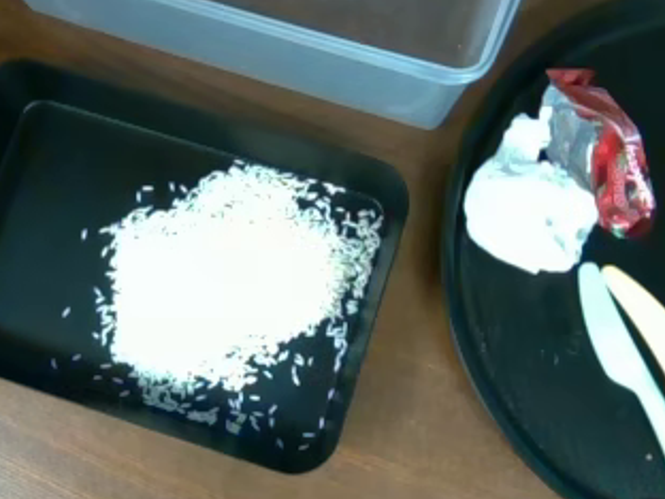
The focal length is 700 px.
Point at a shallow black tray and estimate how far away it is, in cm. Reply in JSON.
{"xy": [71, 141], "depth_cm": 45.0}
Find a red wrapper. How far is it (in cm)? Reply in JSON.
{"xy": [621, 184], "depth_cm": 39.7}
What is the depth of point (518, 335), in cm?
42.1
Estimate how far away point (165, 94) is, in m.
0.456
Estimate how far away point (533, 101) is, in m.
0.438
